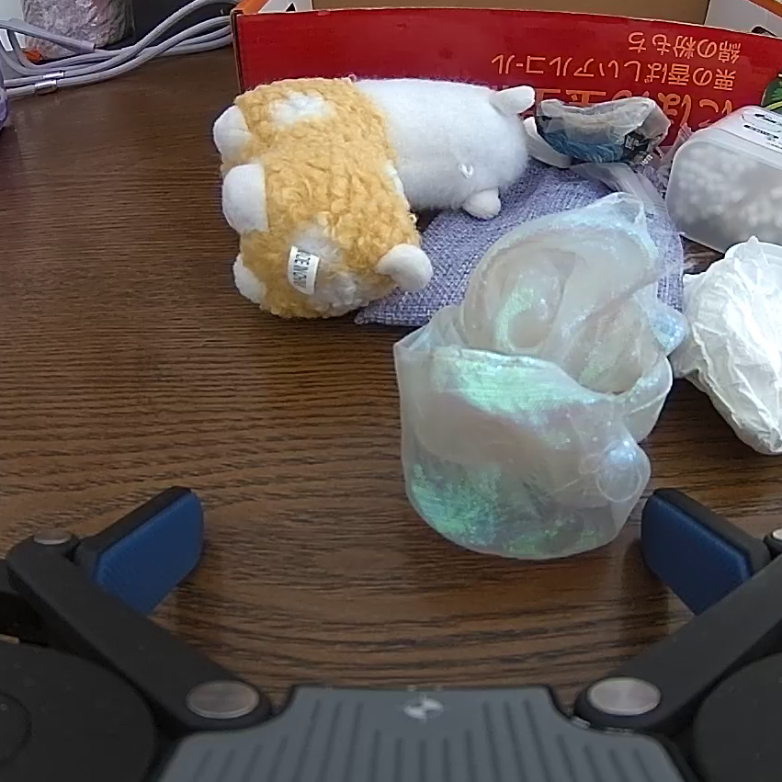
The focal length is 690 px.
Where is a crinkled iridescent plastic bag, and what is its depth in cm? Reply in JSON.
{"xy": [532, 388], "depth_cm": 12.2}
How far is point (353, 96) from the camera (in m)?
0.232
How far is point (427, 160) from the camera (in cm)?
24.0
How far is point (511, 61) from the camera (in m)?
0.292
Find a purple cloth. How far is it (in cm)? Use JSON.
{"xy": [456, 239], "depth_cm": 24.3}
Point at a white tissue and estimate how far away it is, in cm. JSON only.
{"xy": [773, 346], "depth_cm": 16.8}
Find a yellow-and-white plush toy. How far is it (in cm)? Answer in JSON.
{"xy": [328, 164], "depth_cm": 19.2}
